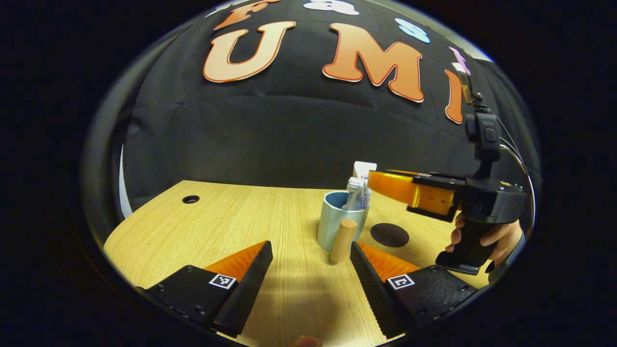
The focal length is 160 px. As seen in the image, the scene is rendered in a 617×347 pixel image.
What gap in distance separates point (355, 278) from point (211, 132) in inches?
22.65

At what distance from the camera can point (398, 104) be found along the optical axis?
40.0 cm

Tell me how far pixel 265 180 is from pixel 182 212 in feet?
0.97

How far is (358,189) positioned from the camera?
0.17 meters

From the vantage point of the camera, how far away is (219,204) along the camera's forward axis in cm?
37.2

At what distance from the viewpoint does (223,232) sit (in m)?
0.27

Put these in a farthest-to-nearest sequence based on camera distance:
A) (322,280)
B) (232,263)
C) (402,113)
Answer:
(402,113) > (322,280) > (232,263)

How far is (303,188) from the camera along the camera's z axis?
0.52 m

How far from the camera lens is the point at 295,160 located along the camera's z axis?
0.48 meters

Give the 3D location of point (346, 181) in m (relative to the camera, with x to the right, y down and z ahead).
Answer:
(0.135, 0.020, 0.522)

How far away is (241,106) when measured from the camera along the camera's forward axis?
392 millimetres

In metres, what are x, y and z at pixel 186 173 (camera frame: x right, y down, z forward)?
(-0.483, -0.012, 0.476)

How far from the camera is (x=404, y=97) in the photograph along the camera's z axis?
14.81 inches

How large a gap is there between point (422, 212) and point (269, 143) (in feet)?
1.43

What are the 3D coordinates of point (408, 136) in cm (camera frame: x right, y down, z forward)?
(36.7, -16.7, 46.1)

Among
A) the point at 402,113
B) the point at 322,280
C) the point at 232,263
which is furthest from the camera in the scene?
the point at 402,113

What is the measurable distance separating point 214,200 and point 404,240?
50.7cm

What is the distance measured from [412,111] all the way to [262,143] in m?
0.54

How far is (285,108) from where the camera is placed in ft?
1.32

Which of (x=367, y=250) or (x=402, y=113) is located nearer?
(x=367, y=250)

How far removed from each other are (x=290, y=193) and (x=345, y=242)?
12.57 inches

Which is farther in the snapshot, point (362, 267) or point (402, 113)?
point (402, 113)

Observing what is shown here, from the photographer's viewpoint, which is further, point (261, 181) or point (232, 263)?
point (261, 181)
